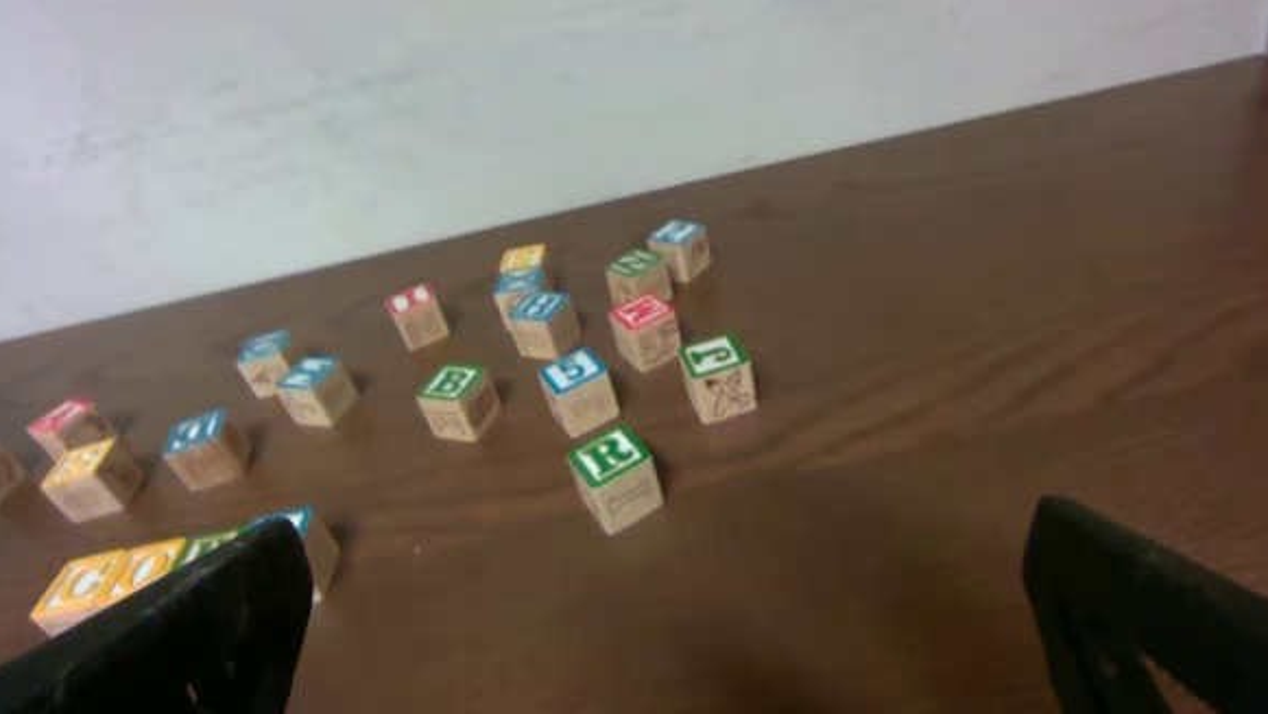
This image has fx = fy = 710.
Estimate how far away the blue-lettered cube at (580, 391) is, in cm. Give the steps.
Real span ≈ 3.4 cm
Edges: (550, 407), (610, 377)
Apparent span = √((610 − 550)² + (407 − 377)²) = 67 px
Distance = focal length × real span ÷ apparent span = 710 × 3.4 ÷ 67 = 36.0 cm
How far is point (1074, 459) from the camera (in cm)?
29.6
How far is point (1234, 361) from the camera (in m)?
0.322
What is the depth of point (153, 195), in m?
0.585
